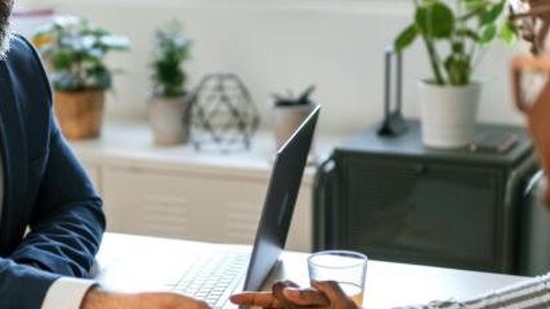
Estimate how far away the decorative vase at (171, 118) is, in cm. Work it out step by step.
Edges: (167, 96), (167, 147)
Real span ≈ 14.9 cm
Span in pixels = 147 - 96 = 51 px
Focal length ≈ 1260 px
Distance = focal length × real span / span in pixels = 1260 × 14.9 / 51 = 368.1 cm
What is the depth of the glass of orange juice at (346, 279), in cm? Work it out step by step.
Edges: (307, 266), (368, 266)
Real span ≈ 8.9 cm
Span in pixels = 368 - 307 = 61 px
Distance = focal length × real span / span in pixels = 1260 × 8.9 / 61 = 183.8 cm
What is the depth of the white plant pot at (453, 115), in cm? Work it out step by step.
Edges: (449, 84), (449, 149)
Real span ≈ 16.8 cm
Span in pixels = 149 - 84 = 65 px
Distance = focal length × real span / span in pixels = 1260 × 16.8 / 65 = 325.7 cm
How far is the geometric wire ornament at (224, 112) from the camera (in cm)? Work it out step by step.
Edges: (224, 72), (224, 152)
Real span ≈ 24.9 cm
Span in pixels = 152 - 72 = 80 px
Distance = focal length × real span / span in pixels = 1260 × 24.9 / 80 = 392.2 cm
